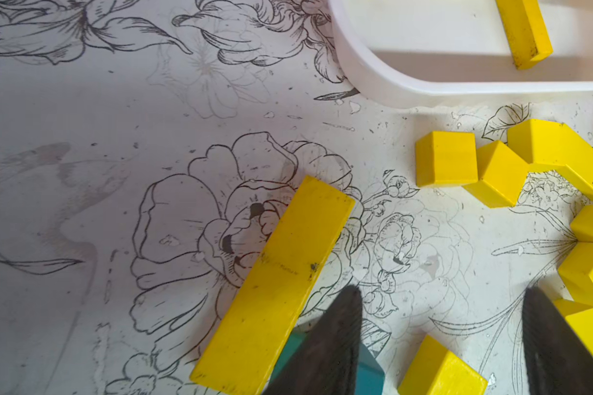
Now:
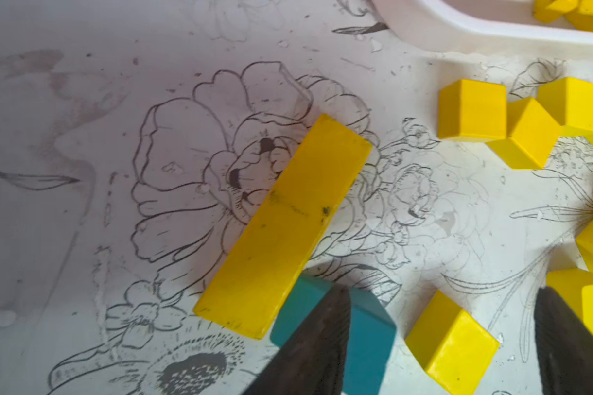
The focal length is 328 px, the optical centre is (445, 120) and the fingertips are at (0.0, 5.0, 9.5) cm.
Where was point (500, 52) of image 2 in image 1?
[462, 104]
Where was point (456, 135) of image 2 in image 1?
[432, 182]
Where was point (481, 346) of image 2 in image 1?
[470, 386]
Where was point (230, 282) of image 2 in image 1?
[224, 345]
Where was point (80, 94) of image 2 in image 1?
[85, 180]
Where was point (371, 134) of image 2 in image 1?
[353, 189]
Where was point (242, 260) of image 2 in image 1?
[236, 322]
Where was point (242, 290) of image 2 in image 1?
[236, 352]
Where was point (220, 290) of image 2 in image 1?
[215, 355]
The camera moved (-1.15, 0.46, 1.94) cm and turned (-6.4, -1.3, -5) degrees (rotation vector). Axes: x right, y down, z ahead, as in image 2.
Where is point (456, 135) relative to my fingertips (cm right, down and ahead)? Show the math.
In image 1: (432, 182)
Lens distortion: small
Corrected for the turn = (432, 182) rotated by (6.4, 1.3, 5) degrees = (436, 144)
Disparity in x = 436 - 456 = -20 px
Pixels from centre = 436 - 445 = -9 px
Depth = (focal length · move right - pixels from centre · move ahead) / disparity = (328 · (-1.15) - (-9) · 1.94) / (-20) = (-377.2 - (-17.46)) / (-20) = -359.74 / (-20) = 18.0 cm
Right of the camera = (x - centre x) · depth / focal length = (456 - 445) · 18.0 / 328 = 0.6 cm
Down from the camera = (y - centre y) · depth / focal length = (135 - 120) · 18.0 / 328 = 0.8 cm
Offset = (right, down, depth) - fingertips = (0.6, 0.8, 18.0) - (0.0, 5.0, 9.5) = (0.6, -4.2, 8.5) cm
Would the fingertips close on that exact spot? no
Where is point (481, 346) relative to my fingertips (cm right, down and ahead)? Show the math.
In image 1: (470, 386)
Lens distortion: small
Corrected for the turn = (470, 386) rotated by (6.4, 1.3, 5) degrees = (455, 332)
Disparity in x = 455 - 481 = -26 px
Pixels from centre = 455 - 445 = 10 px
Depth = (focal length · move right - pixels from centre · move ahead) / disparity = (328 · (-1.15) - 10 · 1.94) / (-26) = (-377.2 - 19.4) / (-26) = -396.6 / (-26) = 15.3 cm
Right of the camera ≈ 1.7 cm
Down from the camera ≈ 10.0 cm
Offset = (right, down, depth) - fingertips = (1.7, 10.0, 15.3) - (0.0, 5.0, 9.5) = (1.7, 5.0, 5.8) cm
Would the fingertips close on that exact spot? no
